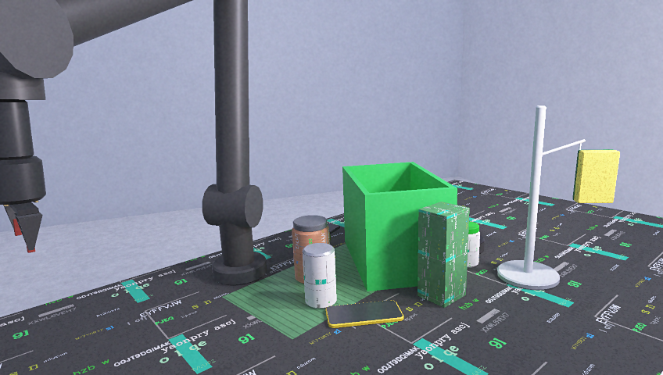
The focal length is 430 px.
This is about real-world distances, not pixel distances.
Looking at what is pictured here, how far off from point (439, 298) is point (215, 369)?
448mm

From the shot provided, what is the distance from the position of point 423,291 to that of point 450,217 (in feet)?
0.591

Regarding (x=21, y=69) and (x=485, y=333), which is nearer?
(x=21, y=69)

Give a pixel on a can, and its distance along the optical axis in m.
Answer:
[319, 275], 0.868 m

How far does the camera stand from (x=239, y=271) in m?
1.001

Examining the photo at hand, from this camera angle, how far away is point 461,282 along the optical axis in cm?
90.3

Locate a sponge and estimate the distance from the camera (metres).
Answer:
[596, 176], 0.897 metres

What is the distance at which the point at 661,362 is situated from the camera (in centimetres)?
69.4

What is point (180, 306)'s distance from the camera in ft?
3.033

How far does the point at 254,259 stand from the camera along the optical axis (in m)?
1.057

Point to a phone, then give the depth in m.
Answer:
(363, 314), 0.850 m

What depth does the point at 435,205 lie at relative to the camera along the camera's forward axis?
2.936 feet

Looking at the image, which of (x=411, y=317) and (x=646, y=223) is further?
(x=646, y=223)

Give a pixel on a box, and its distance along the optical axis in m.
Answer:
(442,252), 0.852 m

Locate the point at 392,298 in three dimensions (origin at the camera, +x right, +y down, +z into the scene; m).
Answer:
(0.128, 0.236, 0.921)

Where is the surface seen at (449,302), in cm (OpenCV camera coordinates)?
(24.1, 23.5, 88.7)

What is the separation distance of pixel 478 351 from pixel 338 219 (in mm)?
752

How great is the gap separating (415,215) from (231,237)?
1.386 ft

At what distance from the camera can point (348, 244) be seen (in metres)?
1.184

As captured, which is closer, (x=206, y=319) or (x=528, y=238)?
(x=206, y=319)

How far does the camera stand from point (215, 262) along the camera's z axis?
1.056 metres
